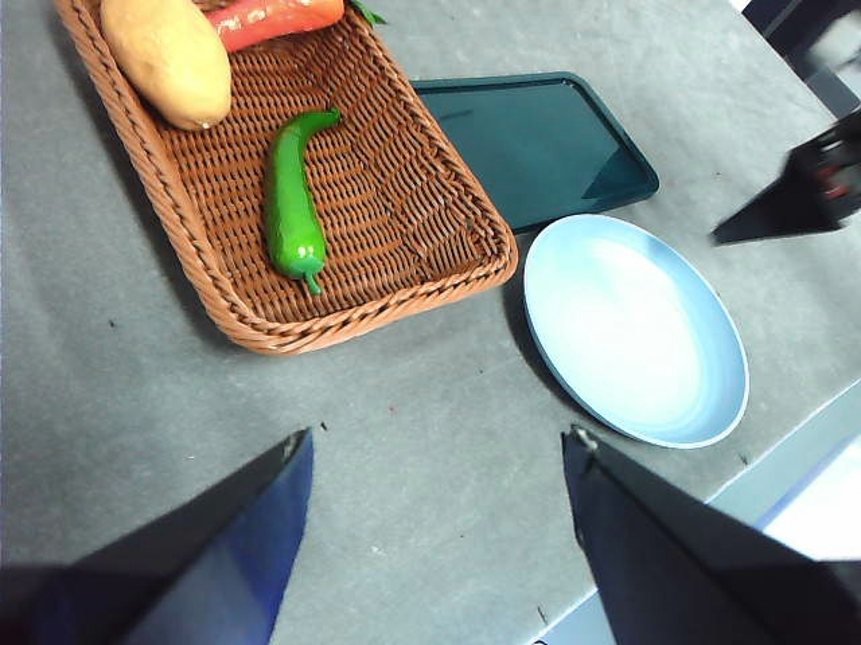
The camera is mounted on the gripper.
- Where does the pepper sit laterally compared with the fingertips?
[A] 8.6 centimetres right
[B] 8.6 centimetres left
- [B]
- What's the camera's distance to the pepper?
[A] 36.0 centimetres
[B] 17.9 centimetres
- [A]
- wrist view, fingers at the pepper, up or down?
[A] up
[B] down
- [A]
